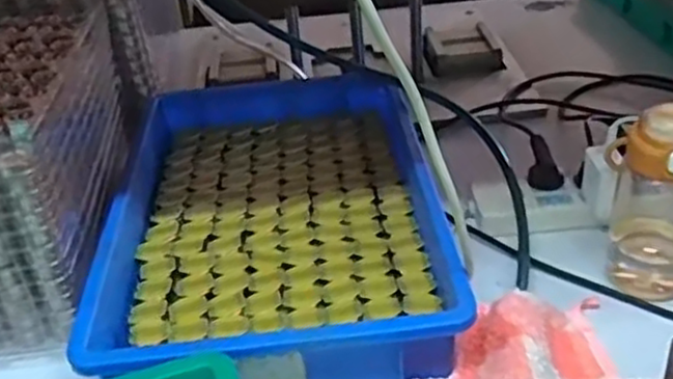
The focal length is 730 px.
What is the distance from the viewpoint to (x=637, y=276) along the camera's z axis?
0.653 metres

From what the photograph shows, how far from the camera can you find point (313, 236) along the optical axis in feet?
2.237

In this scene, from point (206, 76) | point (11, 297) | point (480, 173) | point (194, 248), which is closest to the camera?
point (11, 297)

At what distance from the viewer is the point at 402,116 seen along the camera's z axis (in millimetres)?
786

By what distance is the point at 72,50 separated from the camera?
27.39 inches

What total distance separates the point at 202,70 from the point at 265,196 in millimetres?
350

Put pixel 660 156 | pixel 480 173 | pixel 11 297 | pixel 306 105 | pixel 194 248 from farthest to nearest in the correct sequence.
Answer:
1. pixel 306 105
2. pixel 480 173
3. pixel 194 248
4. pixel 11 297
5. pixel 660 156

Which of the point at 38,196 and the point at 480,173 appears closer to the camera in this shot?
the point at 38,196

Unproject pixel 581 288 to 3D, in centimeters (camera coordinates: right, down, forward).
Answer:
(21.7, 8.7, 64.9)

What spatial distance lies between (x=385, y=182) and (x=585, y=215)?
0.648ft

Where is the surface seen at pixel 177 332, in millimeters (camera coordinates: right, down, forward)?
(-125, 113, 583)

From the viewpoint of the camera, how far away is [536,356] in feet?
1.657

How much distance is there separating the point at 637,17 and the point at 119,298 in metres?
0.837

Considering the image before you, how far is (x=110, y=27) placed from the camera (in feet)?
2.741

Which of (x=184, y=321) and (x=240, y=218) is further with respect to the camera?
(x=240, y=218)

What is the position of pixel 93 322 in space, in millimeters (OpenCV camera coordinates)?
(-185, 101, 565)

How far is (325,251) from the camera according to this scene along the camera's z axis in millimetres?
661

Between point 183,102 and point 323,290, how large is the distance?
1.186ft

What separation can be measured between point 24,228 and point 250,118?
1.138 feet

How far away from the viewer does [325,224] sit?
2.272ft

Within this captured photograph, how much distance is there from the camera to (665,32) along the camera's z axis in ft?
3.189

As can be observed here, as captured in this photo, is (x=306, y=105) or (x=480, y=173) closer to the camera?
(x=480, y=173)

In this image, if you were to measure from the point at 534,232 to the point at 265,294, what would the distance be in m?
0.275
